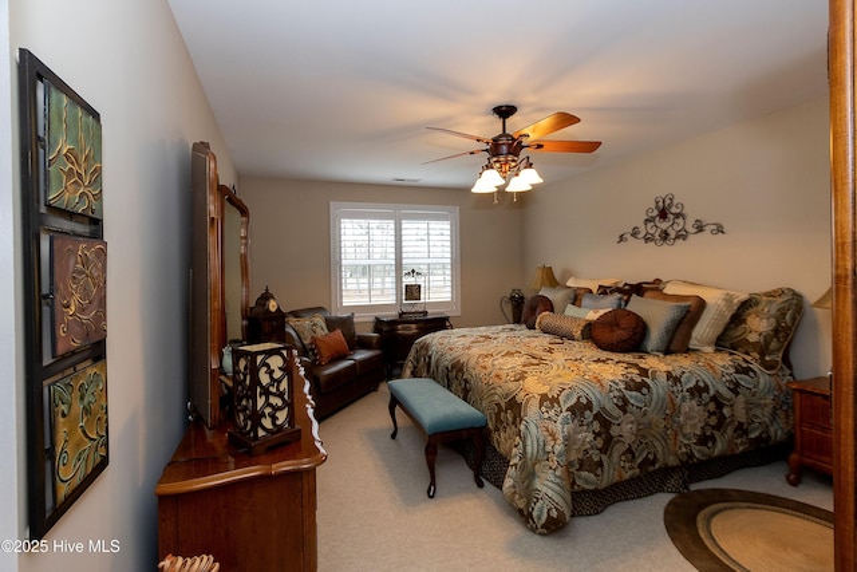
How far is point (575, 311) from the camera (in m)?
4.035
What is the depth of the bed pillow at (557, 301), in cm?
453.7
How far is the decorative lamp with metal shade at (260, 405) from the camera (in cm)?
141.5
